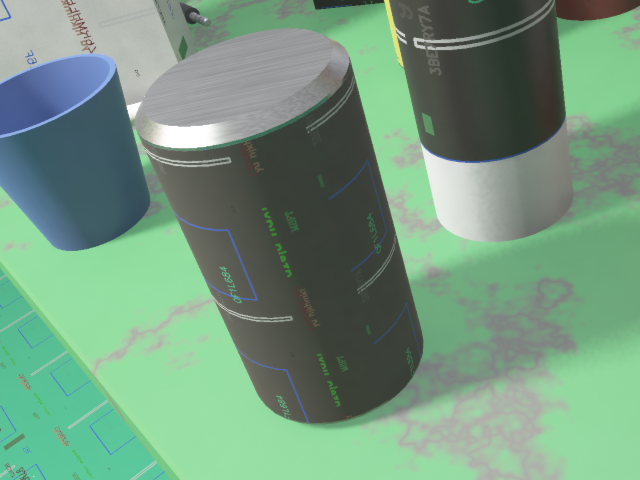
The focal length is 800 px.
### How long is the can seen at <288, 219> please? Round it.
approximately 13 cm

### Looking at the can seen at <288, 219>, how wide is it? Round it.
approximately 6 cm

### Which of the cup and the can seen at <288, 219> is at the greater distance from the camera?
the cup

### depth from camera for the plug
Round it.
approximately 64 cm

